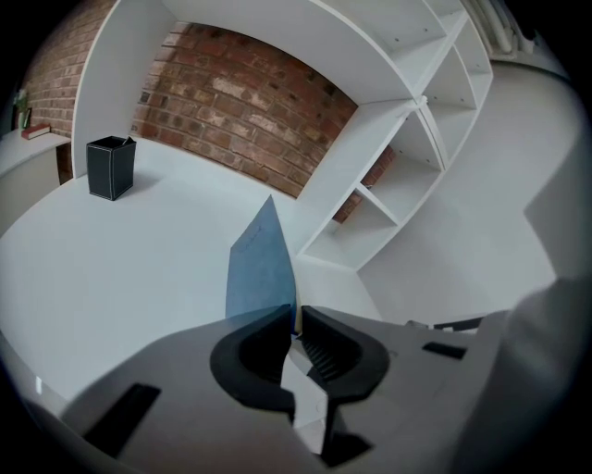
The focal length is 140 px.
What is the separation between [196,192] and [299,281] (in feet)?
1.331

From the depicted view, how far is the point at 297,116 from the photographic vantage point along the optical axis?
413 millimetres

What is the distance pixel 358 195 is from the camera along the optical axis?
66.4cm

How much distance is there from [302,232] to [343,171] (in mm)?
211

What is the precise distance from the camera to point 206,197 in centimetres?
38.0

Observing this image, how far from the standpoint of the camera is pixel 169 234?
0.225 meters

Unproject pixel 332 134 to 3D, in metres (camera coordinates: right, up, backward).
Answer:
(0.146, 0.405, -0.472)

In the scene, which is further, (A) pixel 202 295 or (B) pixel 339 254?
(B) pixel 339 254

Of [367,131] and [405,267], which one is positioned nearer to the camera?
[367,131]

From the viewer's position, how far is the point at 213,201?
386 mm

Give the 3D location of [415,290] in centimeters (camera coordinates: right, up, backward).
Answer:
(60.0, -26.6, -54.7)

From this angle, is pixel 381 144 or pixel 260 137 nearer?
pixel 381 144

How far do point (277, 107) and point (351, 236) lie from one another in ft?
1.914

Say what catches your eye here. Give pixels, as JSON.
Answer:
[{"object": "brick wall", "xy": [240, 102]}]

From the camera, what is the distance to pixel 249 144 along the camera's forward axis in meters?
0.449

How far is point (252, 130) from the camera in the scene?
0.419 metres

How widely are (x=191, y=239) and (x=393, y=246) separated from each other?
3.043ft

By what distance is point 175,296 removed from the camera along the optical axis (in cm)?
16.0
